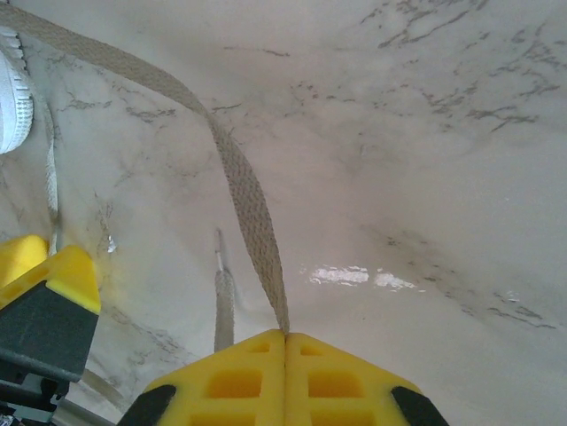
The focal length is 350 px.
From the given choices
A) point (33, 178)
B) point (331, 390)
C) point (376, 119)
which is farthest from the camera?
point (33, 178)

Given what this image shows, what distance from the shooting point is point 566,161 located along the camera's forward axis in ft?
0.257

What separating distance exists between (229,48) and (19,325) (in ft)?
0.501

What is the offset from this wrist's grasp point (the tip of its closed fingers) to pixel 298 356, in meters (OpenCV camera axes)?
(0.003, -0.005, -0.017)

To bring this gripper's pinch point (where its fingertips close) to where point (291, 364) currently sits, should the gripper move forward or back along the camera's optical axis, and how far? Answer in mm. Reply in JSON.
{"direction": "back", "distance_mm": 21}

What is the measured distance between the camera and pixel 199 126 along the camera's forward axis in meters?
0.131

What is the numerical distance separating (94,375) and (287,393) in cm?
26.0

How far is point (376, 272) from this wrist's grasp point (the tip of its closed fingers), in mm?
39

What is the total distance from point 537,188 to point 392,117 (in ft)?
0.128

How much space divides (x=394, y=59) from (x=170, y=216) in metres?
0.112

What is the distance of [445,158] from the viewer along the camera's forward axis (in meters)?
0.091

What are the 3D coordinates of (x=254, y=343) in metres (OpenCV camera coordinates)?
(-0.007, 0.030, 0.083)

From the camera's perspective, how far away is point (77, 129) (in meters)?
0.173

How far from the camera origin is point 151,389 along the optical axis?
2.50 inches

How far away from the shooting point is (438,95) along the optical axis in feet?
0.286

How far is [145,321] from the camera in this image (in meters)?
0.197

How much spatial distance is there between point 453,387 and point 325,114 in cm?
9.5

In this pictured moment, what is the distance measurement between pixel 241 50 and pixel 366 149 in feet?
0.171

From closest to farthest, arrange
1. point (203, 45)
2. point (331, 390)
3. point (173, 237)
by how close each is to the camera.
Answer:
point (331, 390)
point (203, 45)
point (173, 237)

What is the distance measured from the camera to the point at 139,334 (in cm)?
20.5

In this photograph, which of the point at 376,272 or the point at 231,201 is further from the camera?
the point at 231,201

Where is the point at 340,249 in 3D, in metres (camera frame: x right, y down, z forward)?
(0.019, 0.011, 0.116)

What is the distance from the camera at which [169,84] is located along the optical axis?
13.1 cm

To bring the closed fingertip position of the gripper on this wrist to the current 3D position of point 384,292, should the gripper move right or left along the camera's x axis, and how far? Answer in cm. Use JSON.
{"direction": "right", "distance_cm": 3.2}

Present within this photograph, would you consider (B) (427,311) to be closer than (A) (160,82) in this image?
Yes

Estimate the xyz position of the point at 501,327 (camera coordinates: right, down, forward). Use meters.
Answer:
(0.061, 0.031, 0.097)

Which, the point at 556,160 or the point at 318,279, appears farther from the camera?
the point at 318,279
